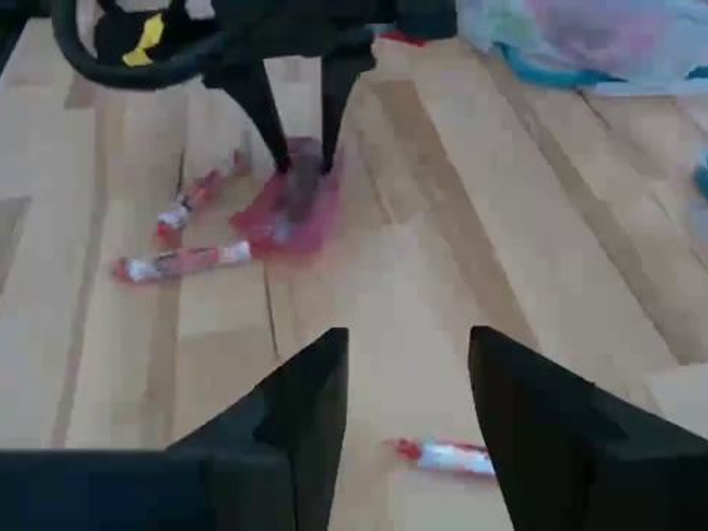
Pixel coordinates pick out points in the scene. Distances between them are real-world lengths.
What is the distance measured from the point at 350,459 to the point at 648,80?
38.8 centimetres

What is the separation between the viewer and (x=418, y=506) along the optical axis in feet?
0.629

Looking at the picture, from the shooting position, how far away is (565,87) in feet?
1.295

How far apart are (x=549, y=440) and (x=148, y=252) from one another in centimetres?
24.8

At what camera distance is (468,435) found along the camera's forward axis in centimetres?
21.0

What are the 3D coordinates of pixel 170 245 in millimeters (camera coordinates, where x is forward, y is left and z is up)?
(273, 103, 11)

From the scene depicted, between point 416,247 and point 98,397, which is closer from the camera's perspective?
point 98,397

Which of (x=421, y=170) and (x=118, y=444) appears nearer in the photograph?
(x=118, y=444)

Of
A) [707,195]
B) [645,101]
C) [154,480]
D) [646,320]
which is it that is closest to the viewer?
[154,480]

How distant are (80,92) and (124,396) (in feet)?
0.853

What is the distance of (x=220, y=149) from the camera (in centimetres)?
32.8

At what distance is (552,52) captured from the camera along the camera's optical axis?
15.58 inches

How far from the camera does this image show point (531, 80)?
0.398 metres

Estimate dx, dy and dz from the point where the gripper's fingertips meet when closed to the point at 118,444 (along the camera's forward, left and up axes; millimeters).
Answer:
(95, 113, -57)

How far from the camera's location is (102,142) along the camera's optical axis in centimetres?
32.8

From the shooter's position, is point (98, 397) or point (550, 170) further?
point (550, 170)

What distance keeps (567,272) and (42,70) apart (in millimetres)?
413

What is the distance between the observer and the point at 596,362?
0.235m

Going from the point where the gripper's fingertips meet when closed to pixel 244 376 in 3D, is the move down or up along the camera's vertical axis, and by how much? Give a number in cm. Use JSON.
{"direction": "down", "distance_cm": 3.3}

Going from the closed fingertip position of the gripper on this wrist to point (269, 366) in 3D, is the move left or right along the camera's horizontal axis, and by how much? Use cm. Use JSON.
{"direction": "left", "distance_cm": 5.4}

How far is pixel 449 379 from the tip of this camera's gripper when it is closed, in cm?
12.8

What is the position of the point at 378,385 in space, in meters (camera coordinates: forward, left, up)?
(0.224, -0.012, -0.056)

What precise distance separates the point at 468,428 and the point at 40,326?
210 millimetres

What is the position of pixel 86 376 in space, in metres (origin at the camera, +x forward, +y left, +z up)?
(0.222, 0.122, -0.051)

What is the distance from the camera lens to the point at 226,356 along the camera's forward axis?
231 millimetres

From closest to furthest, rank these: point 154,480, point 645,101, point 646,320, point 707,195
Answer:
1. point 154,480
2. point 646,320
3. point 707,195
4. point 645,101
